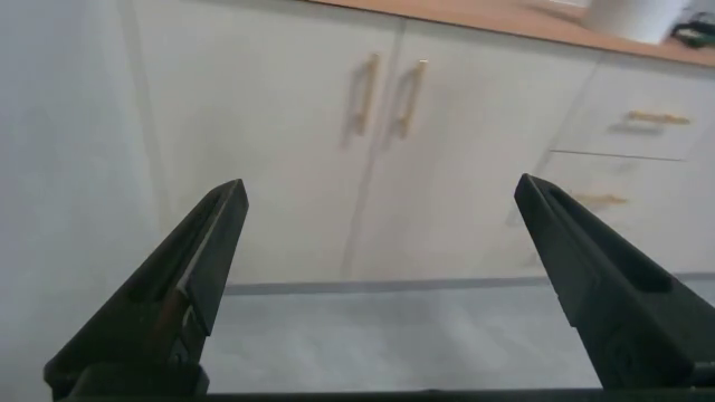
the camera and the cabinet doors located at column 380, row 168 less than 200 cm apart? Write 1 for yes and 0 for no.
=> 1
